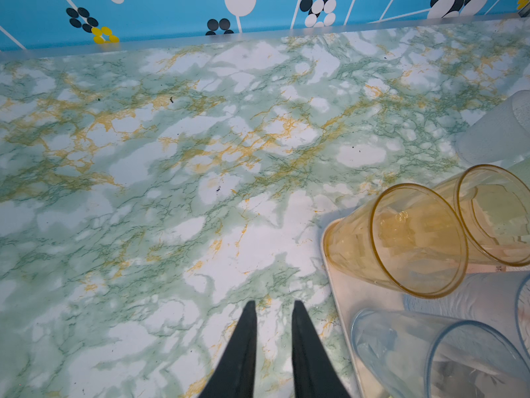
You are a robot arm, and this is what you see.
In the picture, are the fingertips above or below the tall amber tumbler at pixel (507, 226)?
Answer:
In the picture, the fingertips are below the tall amber tumbler at pixel (507, 226).
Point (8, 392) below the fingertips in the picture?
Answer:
Yes.
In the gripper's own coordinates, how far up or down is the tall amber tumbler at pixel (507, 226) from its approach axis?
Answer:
It's 44 mm down in the gripper's frame.
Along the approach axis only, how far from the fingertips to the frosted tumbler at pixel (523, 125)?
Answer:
Around 223 mm to go.
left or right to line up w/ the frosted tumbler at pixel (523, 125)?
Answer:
Right, as far as I can tell.
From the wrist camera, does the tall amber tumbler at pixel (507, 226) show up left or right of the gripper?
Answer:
Right, judging by the image.
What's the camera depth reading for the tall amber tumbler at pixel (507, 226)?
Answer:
It's 216 mm away.
